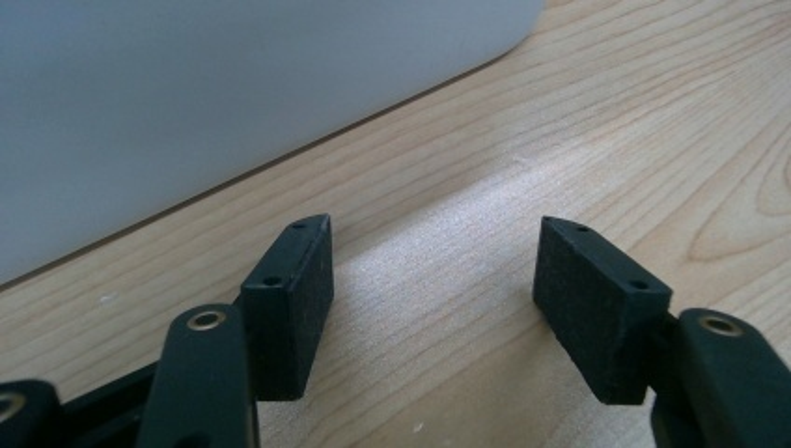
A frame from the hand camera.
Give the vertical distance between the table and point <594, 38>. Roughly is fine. About 0 cm
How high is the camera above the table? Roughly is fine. About 10 cm
